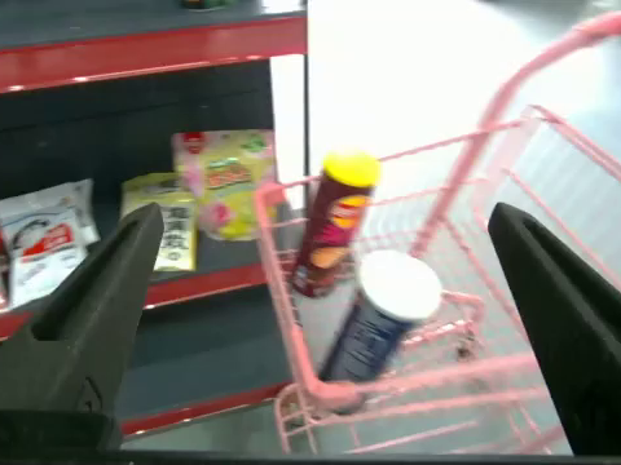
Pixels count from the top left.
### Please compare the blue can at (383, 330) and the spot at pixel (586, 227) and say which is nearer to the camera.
blue can at (383, 330)

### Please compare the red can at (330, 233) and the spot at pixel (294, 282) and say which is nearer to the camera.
red can at (330, 233)

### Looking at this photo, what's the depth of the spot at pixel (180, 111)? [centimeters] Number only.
82.8

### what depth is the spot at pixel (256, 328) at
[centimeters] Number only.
107.5

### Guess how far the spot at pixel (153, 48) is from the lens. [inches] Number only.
17.3

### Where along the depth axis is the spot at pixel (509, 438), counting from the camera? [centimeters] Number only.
104.4

